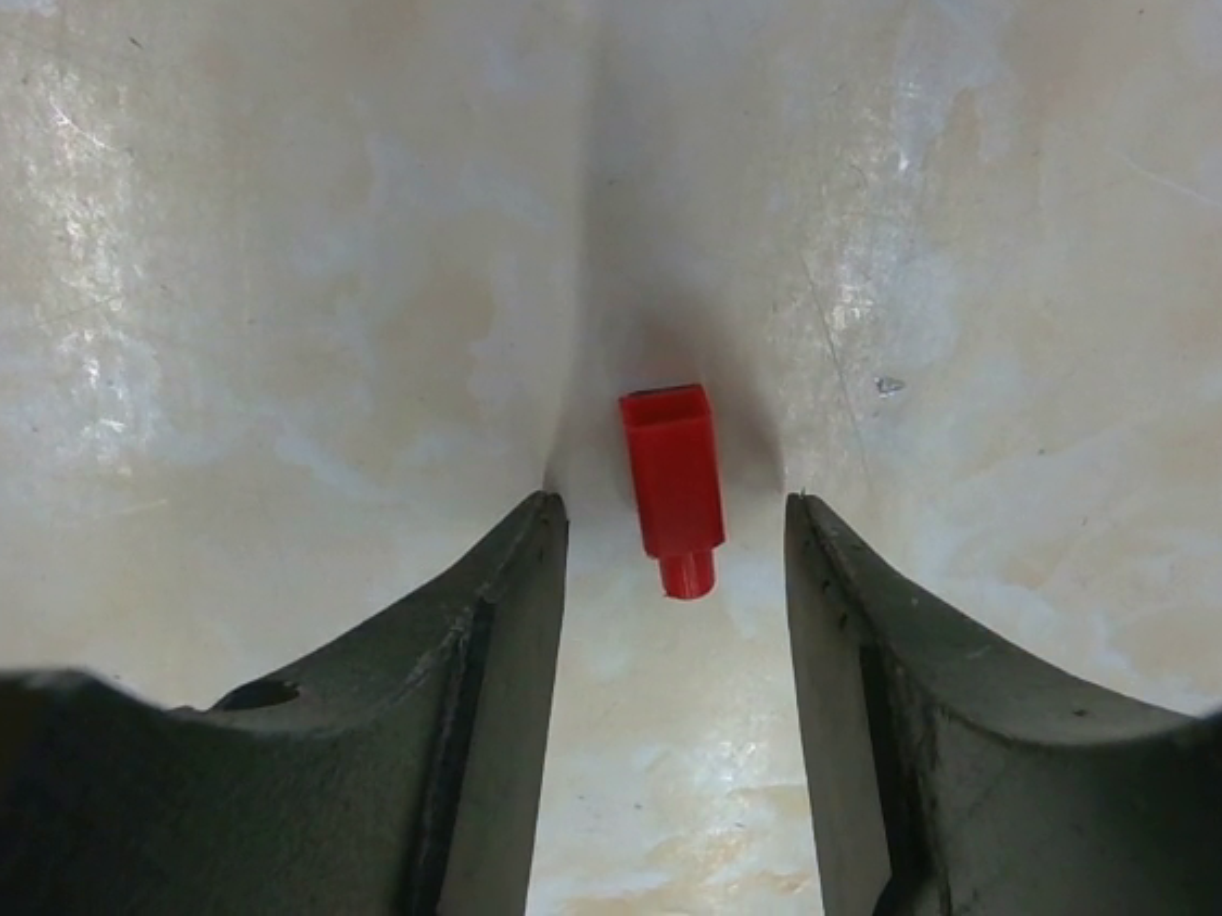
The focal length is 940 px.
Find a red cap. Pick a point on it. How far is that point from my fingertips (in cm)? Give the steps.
Where the fingertips would meet: pixel (673, 517), depth ≈ 14.9 cm
Red cap: pixel (667, 417), depth ≈ 14.0 cm
Ahead = object depth - fingertip depth = 14.0 - 14.9 = -0.9 cm
Right of the fingertips ≈ -0.1 cm
Down from the fingertips ≈ -1.6 cm
Total distance = √(ahead² + right² + down²) = √((-0.9)² + (-0.1)² + (-1.6)²) = 1.8 cm
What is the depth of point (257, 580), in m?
0.152
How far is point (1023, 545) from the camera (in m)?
0.171
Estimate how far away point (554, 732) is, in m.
0.176
